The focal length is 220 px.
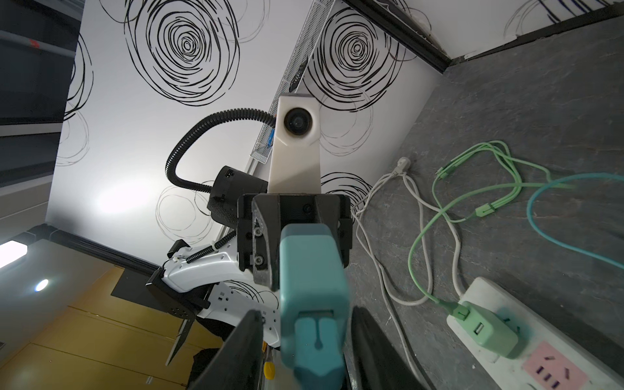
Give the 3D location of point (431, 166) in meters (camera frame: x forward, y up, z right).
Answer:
(0.505, 0.058, 0.293)

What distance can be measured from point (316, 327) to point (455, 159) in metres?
0.49

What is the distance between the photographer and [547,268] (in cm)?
25.5

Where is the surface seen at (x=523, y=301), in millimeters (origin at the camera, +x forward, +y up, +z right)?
(263, -122, 264)

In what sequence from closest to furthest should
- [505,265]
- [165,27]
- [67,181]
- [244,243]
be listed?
[244,243] → [505,265] → [165,27] → [67,181]

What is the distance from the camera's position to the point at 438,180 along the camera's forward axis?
47.0cm

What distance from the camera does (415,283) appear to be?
39.4 centimetres

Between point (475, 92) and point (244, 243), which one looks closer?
point (244, 243)

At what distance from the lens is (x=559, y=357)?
7.86 inches

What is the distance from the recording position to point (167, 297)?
39.0 cm

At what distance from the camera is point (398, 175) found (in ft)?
2.00

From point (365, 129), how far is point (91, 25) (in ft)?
2.69

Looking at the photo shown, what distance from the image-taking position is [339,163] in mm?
749

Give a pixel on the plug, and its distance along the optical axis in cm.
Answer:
(312, 287), 7.7 cm

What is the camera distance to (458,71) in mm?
557

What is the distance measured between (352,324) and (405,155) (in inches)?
23.97

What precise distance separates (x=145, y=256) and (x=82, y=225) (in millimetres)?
216

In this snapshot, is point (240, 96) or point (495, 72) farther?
point (240, 96)
